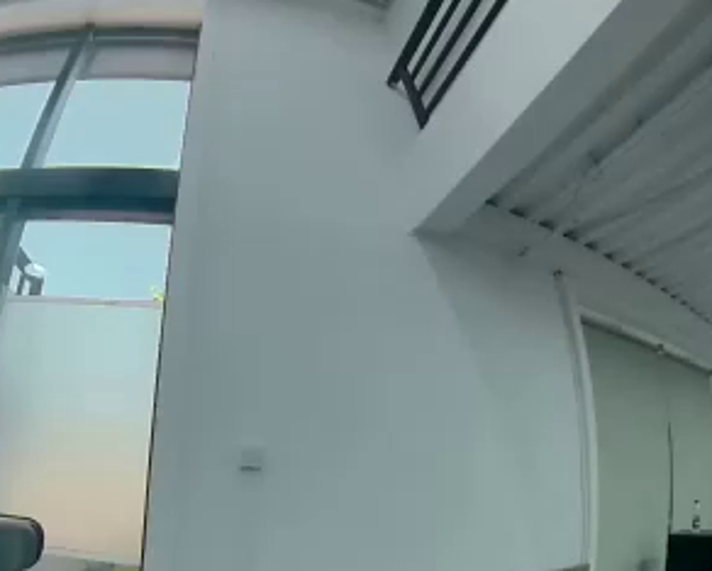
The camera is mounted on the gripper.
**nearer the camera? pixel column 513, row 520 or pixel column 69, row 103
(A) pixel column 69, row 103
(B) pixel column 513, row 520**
(B)

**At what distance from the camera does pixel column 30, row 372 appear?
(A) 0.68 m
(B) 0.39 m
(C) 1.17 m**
(C)

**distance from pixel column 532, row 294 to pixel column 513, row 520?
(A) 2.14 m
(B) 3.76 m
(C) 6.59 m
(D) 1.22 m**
(D)

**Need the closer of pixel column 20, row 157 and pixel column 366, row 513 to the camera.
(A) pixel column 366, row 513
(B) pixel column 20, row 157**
(A)

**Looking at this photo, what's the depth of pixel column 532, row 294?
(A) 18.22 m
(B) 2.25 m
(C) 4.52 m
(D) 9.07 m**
(B)

